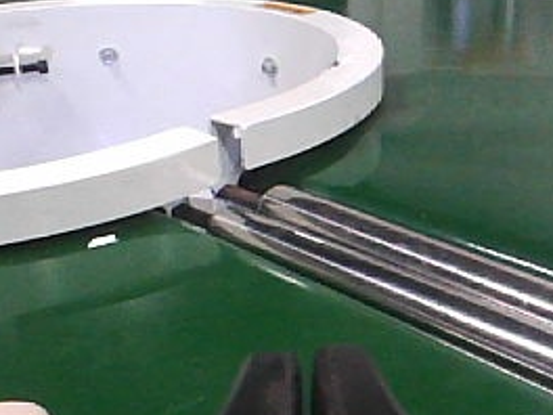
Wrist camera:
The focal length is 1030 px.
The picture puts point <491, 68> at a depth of 37.8 inches.
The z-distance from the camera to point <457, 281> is 21.9 inches.
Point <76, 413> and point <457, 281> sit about 8.4 inches from each other.
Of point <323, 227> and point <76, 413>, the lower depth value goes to point <76, 413>.
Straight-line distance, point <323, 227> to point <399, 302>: 4.3 inches.
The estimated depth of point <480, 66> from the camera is 38.2 inches.
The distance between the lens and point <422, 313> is 20.7 inches.
